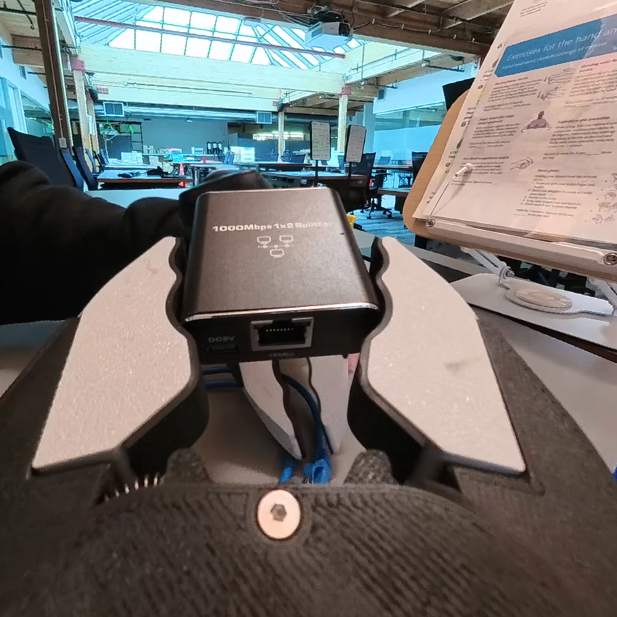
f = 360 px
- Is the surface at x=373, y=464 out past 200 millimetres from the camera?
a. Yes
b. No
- b
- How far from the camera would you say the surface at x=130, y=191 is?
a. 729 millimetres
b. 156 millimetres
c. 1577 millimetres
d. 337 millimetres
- c
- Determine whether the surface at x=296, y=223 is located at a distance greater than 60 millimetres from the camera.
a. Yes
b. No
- a
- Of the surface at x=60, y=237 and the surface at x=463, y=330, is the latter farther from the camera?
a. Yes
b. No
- b
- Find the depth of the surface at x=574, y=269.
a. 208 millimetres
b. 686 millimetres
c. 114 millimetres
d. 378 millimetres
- d
